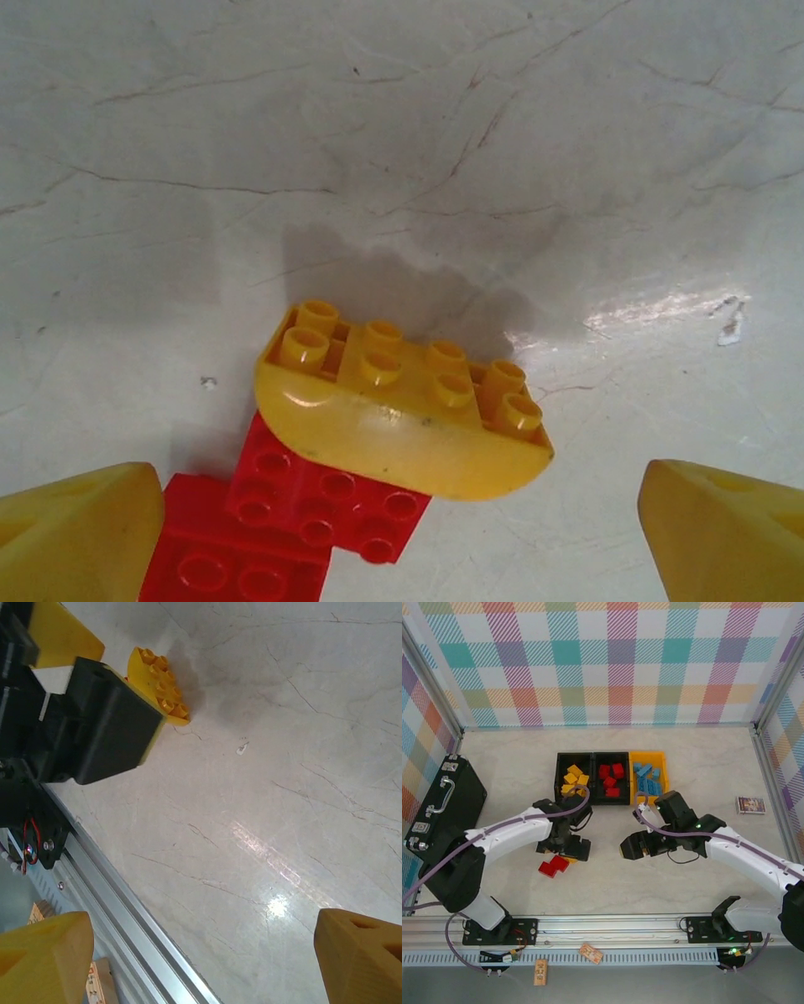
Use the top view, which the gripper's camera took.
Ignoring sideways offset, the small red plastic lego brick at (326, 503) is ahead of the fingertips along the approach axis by 2.1 cm.
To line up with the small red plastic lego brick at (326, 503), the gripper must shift left.
